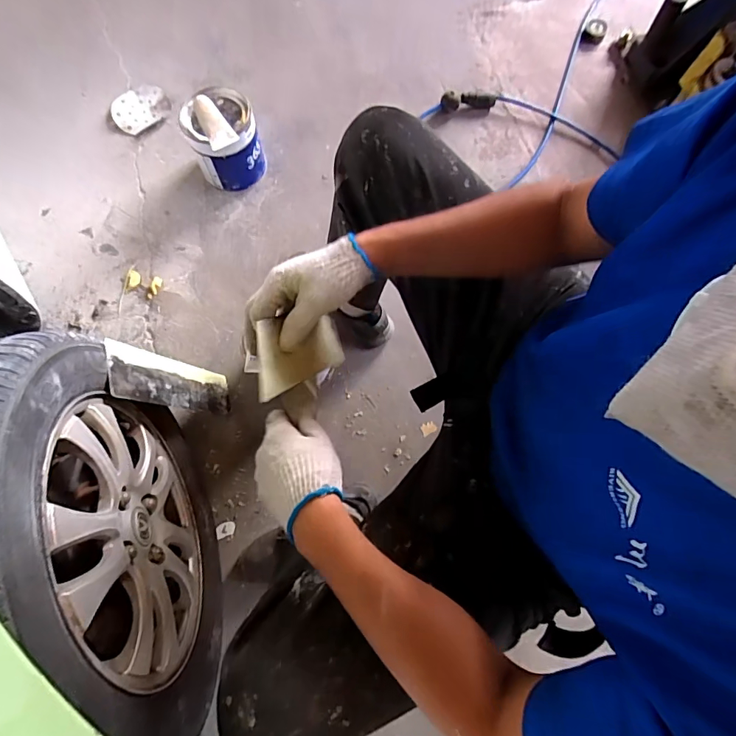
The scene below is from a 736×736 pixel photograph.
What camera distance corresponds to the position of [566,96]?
114.3 cm

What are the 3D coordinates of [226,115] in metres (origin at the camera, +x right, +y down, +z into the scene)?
(-0.298, -0.533, 0.926)

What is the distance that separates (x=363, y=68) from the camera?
1134mm

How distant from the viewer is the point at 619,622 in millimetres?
272

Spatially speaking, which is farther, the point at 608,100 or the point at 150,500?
the point at 608,100

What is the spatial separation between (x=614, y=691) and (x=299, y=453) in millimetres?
279

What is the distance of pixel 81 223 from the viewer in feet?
3.26

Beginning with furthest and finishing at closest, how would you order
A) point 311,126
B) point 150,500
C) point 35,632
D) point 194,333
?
point 311,126 → point 194,333 → point 150,500 → point 35,632

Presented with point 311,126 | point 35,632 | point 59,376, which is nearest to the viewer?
point 35,632

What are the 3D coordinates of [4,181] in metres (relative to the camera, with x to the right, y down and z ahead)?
(-0.850, -0.435, 1.024)

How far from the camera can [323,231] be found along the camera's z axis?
3.320ft

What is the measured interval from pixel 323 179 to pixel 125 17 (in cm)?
70.2

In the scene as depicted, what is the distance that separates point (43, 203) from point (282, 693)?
44.88 inches

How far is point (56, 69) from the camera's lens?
1151 mm

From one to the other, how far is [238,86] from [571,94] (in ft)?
2.85

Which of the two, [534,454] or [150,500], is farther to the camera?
[150,500]

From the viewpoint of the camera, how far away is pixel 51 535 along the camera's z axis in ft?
1.39

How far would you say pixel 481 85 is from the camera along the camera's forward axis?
1.19 metres

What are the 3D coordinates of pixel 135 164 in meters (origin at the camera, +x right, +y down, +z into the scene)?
(-0.550, -0.480, 1.037)

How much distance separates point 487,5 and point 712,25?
1.856 feet

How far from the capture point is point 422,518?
0.46 m

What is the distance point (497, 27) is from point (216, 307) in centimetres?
111.4

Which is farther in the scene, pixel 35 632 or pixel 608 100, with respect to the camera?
pixel 608 100
